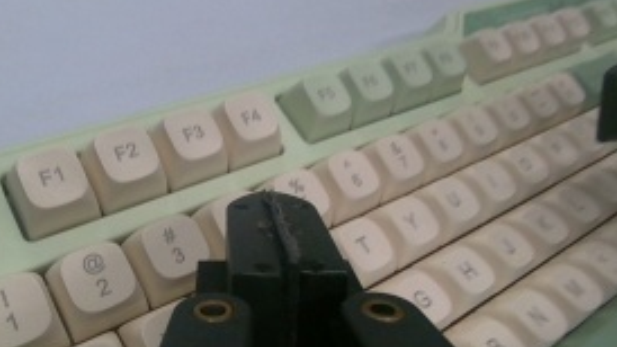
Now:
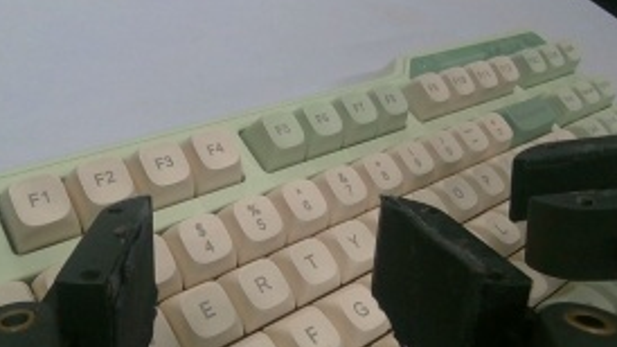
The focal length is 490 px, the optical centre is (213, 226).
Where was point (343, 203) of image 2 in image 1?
[396, 179]
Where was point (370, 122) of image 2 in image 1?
[423, 85]
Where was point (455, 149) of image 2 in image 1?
[521, 115]
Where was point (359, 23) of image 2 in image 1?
out of view
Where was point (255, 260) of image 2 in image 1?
hidden
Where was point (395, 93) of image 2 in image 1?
[451, 52]
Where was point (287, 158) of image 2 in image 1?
[330, 127]
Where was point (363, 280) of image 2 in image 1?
[423, 264]
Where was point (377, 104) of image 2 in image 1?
[431, 65]
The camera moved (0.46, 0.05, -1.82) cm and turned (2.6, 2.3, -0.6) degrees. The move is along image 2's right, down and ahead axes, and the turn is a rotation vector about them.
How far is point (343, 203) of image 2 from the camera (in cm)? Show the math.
Match in image 1: (396, 179)
Lens distortion: small
Corrected for the turn = (396, 179) rotated by (-2.6, -2.3, 0.6) degrees = (374, 204)
Parallax in x = 374 - 343 = 31 px
Pixels from centre = 374 - 213 = 161 px
Depth = (focal length * move right - pixels from centre * move ahead) / parallax = (490 * 0.46 - 161 * (-1.82)) / 31 = (225.4 - (-293.02)) / 31 = 518.42 / 31 = 16.7 cm
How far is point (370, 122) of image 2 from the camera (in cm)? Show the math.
Match in image 1: (423, 85)
Lens distortion: small
Corrected for the turn = (423, 85) rotated by (-2.6, -2.3, 0.6) degrees = (399, 113)
Parallax in x = 399 - 370 = 29 px
Pixels from centre = 399 - 213 = 186 px
Depth = (focal length * move right - pixels from centre * move ahead) / parallax = (490 * 0.46 - 186 * (-1.82)) / 29 = (225.4 - (-338.52)) / 29 = 563.92 / 29 = 19.4 cm
